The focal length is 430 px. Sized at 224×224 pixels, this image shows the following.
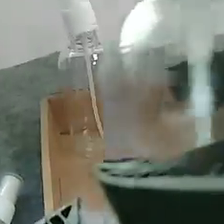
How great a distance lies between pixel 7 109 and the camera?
0.407 m

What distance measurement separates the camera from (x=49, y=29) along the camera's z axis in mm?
463

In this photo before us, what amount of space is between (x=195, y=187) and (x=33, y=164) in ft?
0.957

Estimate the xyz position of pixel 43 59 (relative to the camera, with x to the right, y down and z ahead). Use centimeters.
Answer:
(-7.4, -5.6, 47.3)

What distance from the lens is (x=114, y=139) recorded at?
1.180 feet

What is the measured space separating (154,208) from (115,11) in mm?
419

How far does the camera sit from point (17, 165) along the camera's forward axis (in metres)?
0.346

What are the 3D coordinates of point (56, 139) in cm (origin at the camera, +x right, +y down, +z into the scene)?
(-4.7, 2.3, 37.0)

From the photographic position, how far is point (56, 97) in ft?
1.261

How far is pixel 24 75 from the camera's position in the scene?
0.451 metres

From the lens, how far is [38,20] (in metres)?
0.455

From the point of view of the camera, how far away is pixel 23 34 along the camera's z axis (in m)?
0.456

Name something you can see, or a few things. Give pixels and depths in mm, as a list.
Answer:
- box wall [48, 148]: 337 mm
